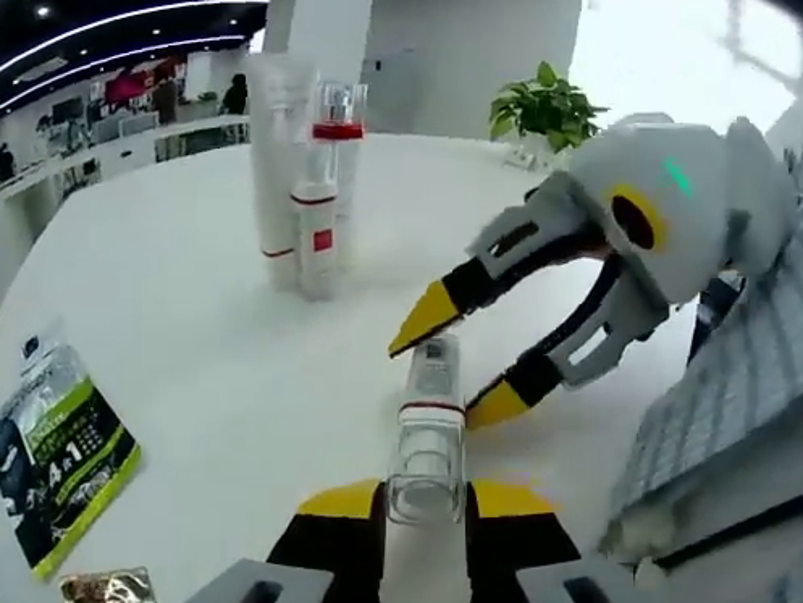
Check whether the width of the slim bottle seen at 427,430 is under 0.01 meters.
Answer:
no
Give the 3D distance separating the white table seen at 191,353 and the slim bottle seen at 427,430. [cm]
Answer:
17.1 centimeters
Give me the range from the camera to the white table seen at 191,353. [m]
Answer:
0.193 meters
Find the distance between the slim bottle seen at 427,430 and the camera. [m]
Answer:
0.120 meters
